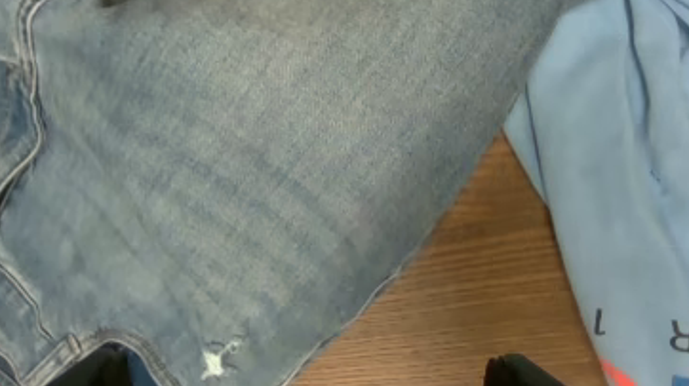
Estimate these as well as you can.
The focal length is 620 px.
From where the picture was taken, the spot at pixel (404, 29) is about 27 cm away.
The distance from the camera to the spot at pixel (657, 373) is 33 cm.
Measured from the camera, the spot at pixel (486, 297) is 34 cm away.
